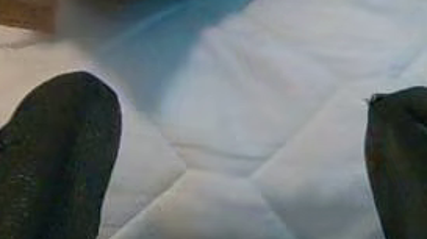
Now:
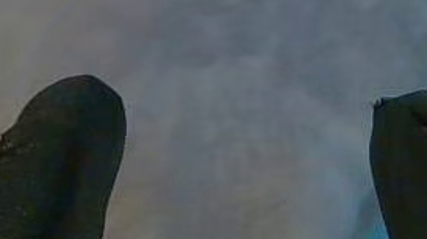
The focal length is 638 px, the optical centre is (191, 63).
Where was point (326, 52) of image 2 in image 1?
out of view
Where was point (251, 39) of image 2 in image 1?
out of view
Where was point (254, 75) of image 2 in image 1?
out of view
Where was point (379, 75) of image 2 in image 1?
out of view
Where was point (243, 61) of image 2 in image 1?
out of view
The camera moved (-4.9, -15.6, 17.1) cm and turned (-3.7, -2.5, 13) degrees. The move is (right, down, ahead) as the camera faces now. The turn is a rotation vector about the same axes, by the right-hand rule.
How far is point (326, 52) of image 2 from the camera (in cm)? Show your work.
In image 1: out of view, so can't triangulate
Depth by eye ≈ 18.7 cm
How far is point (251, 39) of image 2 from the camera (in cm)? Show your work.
In image 1: out of view, so can't triangulate
Depth by eye ≈ 18.2 cm
